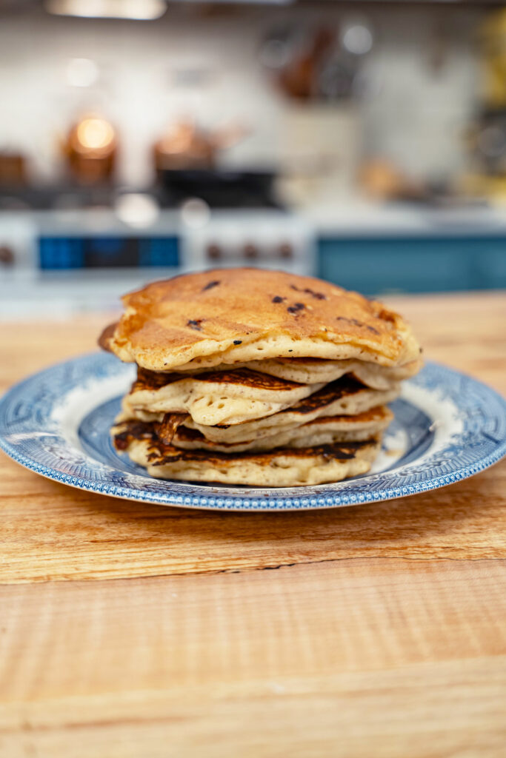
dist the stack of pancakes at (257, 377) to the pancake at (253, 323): 2.5 cm
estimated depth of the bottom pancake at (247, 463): 49.3 cm
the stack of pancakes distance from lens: 49.4 cm
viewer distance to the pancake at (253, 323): 48.8 cm
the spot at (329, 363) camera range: 50.0 cm
